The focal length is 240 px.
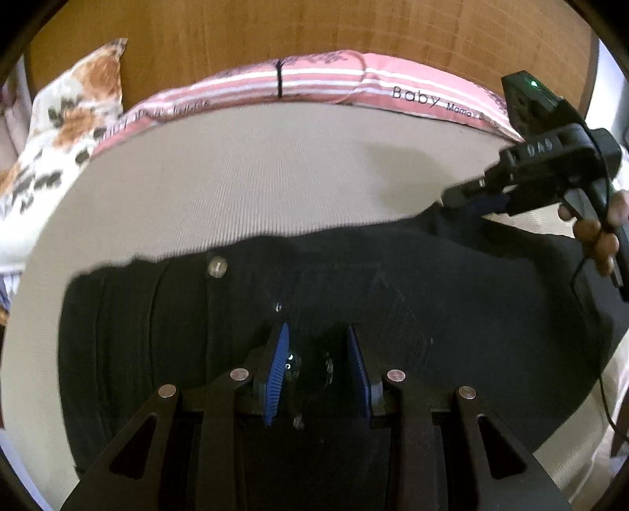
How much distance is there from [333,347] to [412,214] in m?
0.145

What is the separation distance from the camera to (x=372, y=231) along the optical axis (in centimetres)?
16.2

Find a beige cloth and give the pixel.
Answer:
(613, 393)

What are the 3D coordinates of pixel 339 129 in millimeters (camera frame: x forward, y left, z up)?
(292, -32, 185)

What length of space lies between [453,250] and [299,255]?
113 mm

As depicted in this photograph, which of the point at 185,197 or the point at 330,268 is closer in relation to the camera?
the point at 330,268

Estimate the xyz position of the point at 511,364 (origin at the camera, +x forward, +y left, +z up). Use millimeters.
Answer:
(119, -138, -70)

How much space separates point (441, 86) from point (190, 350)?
20.60 inches

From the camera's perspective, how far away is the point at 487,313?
0.139m

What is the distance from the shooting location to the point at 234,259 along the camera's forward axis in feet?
0.468

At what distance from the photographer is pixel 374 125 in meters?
0.310

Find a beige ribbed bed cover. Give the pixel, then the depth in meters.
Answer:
(244, 184), 0.218 meters

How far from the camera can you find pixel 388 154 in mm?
261

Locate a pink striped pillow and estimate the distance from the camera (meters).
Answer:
(334, 82), 0.311 meters

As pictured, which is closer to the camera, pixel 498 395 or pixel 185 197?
pixel 498 395

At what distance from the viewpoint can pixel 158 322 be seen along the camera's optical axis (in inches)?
4.77

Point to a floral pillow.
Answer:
(59, 130)

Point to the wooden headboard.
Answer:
(274, 31)

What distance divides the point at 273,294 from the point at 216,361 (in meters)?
0.049

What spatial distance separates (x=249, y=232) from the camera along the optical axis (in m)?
0.185

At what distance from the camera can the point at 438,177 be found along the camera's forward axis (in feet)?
0.802

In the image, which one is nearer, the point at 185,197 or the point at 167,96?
the point at 185,197
